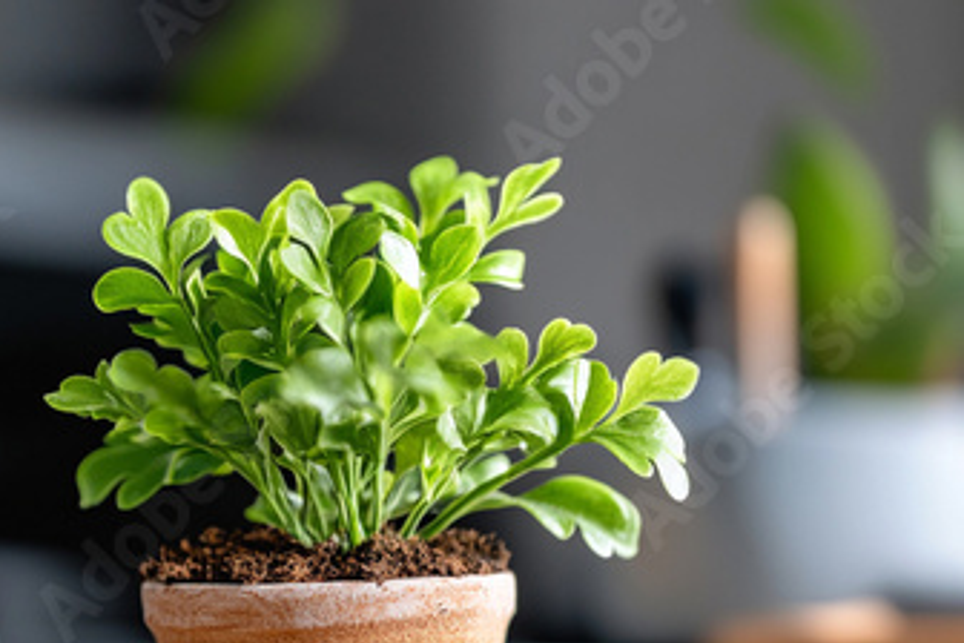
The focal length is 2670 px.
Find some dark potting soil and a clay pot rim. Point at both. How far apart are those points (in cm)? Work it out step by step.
Dark potting soil: pixel (322, 558), depth ≈ 65.0 cm
Clay pot rim: pixel (319, 601), depth ≈ 63.1 cm
Gap across the image ≈ 1.0 cm
Depth gap = 65.0 - 63.1 = 1.9 cm
Distance = √(gap across the image² + depth gap²) = √(1.0² + 1.9²) = 2.1 cm
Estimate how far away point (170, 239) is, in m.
0.650
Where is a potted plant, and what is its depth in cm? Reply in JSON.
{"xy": [354, 469], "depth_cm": 65.3}
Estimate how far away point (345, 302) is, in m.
0.639
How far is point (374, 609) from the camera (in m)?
0.632
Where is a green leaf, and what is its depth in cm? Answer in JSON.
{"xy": [586, 515], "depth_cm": 66.1}
